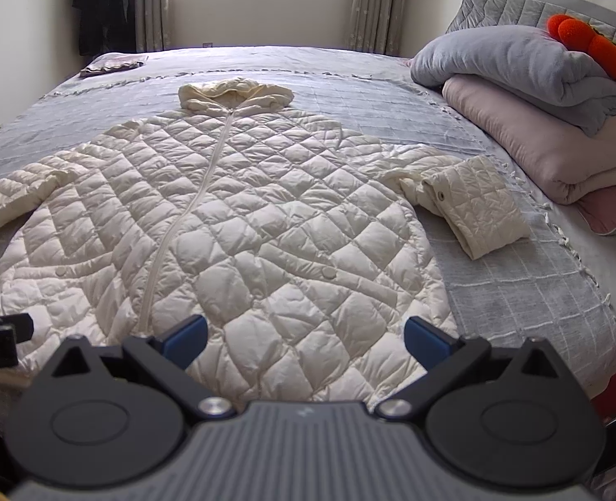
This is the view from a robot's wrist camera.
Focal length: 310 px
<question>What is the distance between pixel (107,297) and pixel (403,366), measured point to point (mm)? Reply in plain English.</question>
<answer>~244 mm</answer>
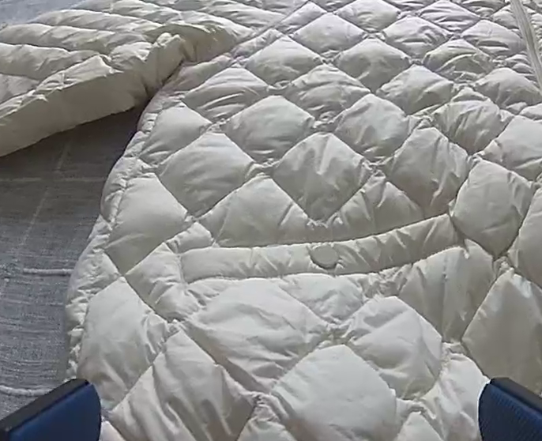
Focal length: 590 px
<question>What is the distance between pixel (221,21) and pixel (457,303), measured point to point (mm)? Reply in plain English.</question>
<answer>~260 mm</answer>
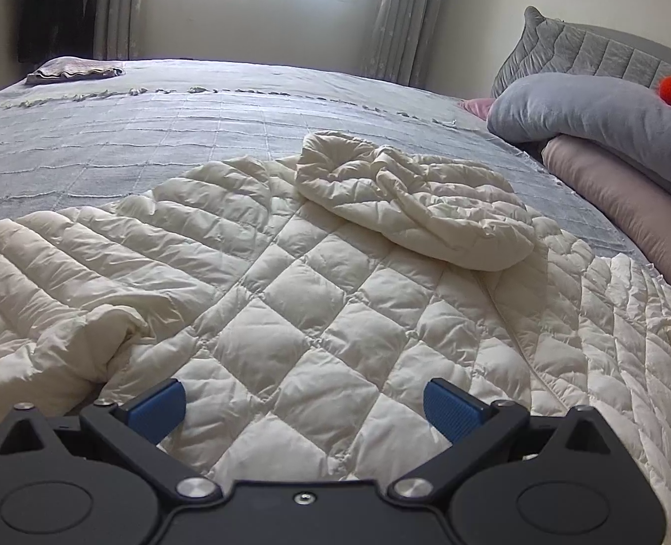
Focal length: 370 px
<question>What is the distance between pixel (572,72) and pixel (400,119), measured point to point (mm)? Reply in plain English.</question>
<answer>~1056 mm</answer>
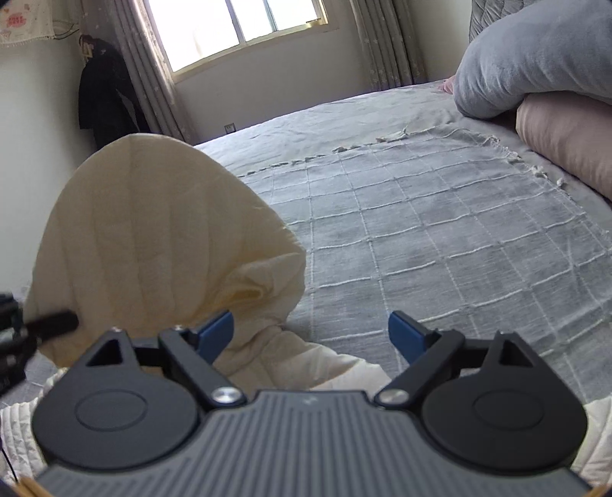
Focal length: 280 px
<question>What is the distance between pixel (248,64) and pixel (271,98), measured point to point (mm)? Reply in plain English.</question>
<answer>~336 mm</answer>
